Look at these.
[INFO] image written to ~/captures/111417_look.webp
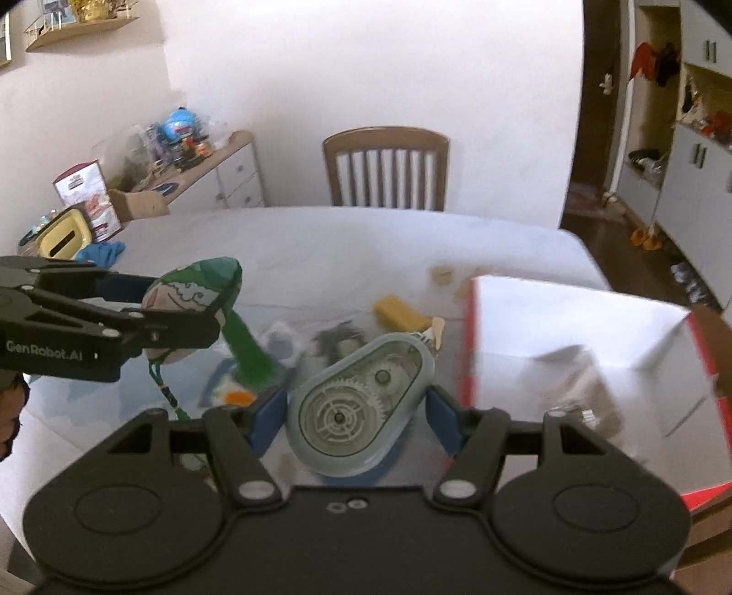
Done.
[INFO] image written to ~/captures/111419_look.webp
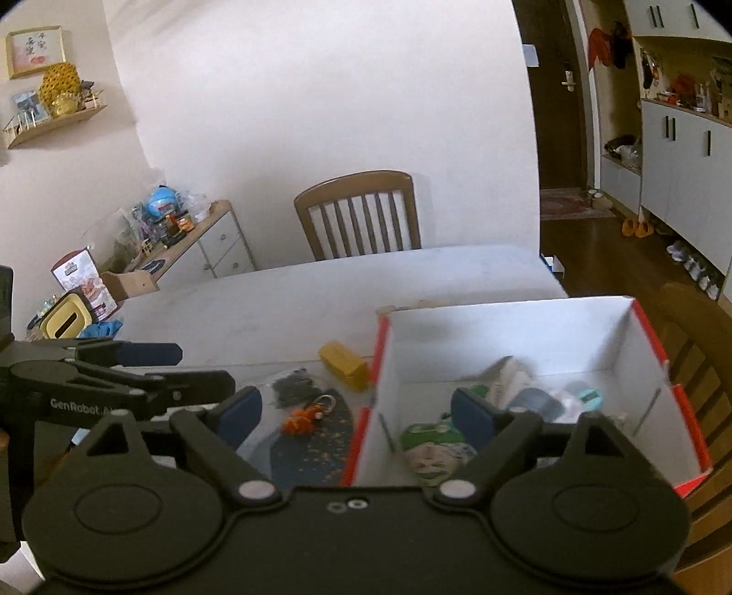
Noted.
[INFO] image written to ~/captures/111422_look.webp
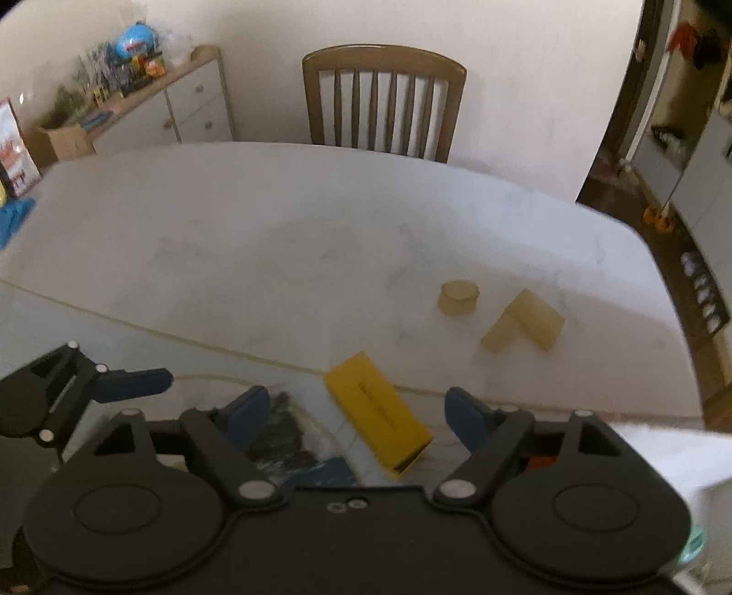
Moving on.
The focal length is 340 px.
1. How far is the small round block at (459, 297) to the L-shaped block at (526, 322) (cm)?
Roughly 6.0 centimeters in a straight line.
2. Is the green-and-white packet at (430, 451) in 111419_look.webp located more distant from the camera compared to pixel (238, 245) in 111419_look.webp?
no
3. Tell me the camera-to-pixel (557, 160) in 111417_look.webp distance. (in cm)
Approximately 107.1 centimeters.
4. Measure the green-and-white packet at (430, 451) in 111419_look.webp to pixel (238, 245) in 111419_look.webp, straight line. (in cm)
Approximately 134.1 centimeters.
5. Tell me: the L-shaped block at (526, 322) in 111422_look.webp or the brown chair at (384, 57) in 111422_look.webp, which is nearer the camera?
The L-shaped block is the nearer one.
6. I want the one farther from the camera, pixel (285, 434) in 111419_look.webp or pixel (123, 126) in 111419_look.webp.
Pixel (123, 126) in 111419_look.webp.
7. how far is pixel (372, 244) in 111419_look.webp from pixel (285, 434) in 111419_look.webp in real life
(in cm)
~107.2 centimeters
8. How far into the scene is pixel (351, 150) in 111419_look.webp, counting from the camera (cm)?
The depth is 119.2 centimeters.
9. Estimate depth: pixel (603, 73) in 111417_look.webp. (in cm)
Approximately 170.1 centimeters.
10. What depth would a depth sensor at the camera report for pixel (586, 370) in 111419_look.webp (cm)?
Its depth is about 34.0 centimeters.
